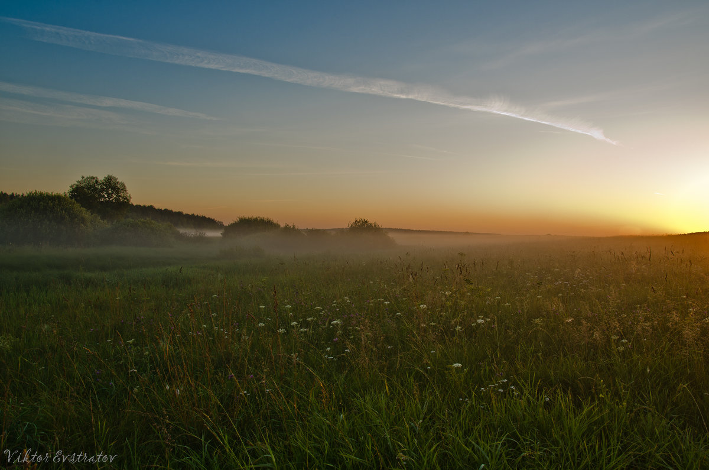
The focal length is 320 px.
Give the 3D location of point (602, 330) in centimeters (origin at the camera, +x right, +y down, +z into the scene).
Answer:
(328, 126, 425)

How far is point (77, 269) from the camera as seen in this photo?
14508 mm

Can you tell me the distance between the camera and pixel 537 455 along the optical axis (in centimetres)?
211

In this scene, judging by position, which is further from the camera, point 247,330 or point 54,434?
point 247,330

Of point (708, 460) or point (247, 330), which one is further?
point (247, 330)

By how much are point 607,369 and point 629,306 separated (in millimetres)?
2823

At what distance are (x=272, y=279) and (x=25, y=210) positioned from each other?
30.1 metres

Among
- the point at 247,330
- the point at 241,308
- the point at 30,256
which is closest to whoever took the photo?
the point at 247,330

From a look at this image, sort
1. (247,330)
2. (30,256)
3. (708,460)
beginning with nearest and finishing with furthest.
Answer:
(708,460) < (247,330) < (30,256)

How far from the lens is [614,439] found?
89.3 inches

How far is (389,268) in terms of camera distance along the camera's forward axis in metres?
11.5

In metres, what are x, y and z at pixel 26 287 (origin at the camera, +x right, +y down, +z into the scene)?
(-10.18, 1.62, 9.98)

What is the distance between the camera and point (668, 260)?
9430 mm

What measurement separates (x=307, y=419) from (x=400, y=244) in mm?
41126

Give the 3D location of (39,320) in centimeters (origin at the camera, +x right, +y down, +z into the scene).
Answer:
(-575, 157, 588)

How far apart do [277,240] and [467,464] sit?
1424 inches

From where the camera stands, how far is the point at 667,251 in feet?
36.5

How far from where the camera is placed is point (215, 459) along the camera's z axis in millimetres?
2234

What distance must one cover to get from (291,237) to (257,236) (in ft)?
16.0

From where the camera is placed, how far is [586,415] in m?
2.64

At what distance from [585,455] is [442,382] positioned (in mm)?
1284

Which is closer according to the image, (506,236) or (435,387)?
(435,387)

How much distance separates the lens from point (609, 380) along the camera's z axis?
3.15m
